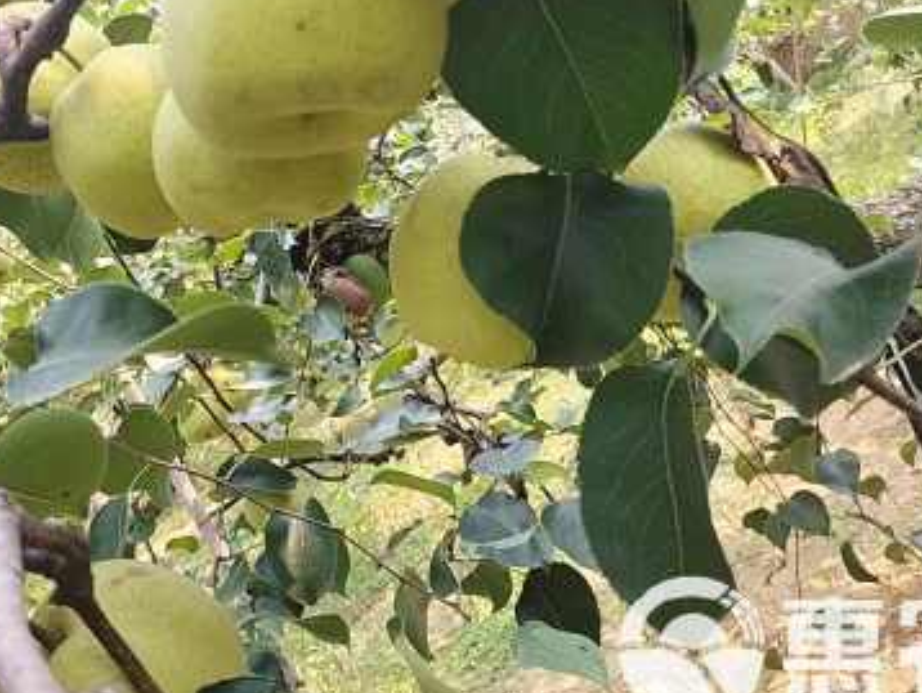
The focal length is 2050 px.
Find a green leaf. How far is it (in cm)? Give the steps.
Location: (132, 336)
Endpoints: (9, 379), (266, 318)
Size in the image = √((266 - 9)² + (379 - 318)²) = 264 px
Physical size ≈ 8.6 cm
Distance from the camera = focal length × physical size / size in the image = 2050 × 8.6 / 264 = 66.8 cm
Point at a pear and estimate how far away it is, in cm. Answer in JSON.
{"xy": [302, 19], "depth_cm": 58.6}
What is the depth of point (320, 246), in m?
1.284
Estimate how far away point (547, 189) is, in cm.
66.0
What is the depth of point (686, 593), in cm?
68.0
